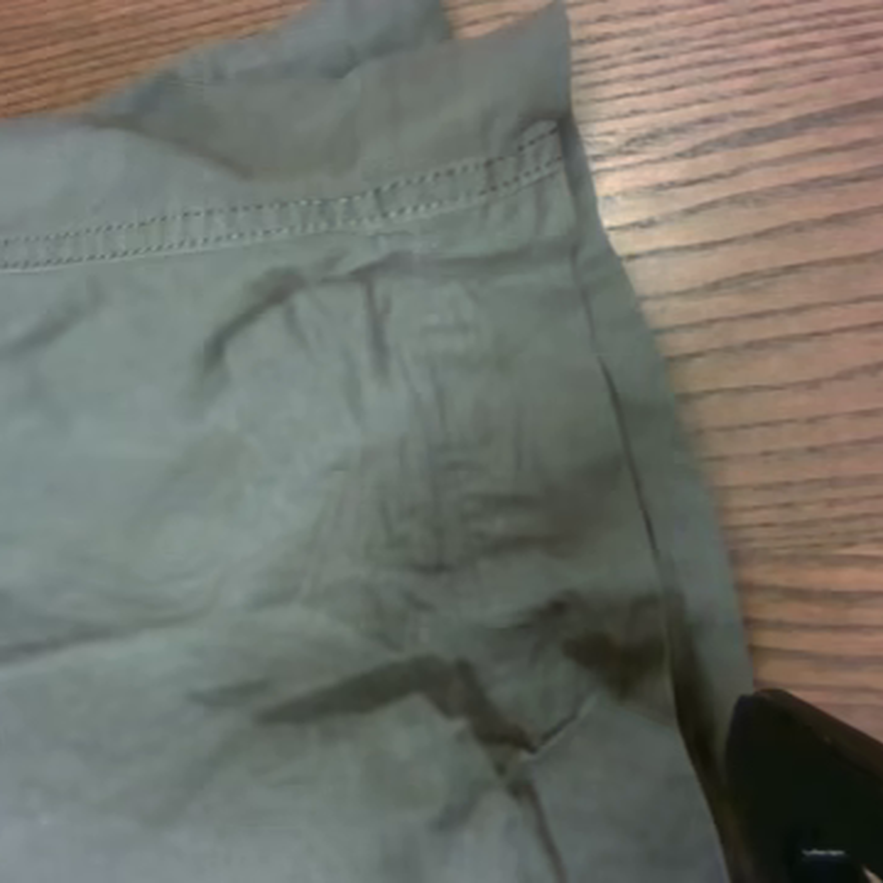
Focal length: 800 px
The side-to-side move that centers the gripper on the cloth located at (123, 408) is 74mm to the left.
Along the gripper's pointing direction, the cloth located at (123, 408) lies ahead of the fingertips by 163mm.
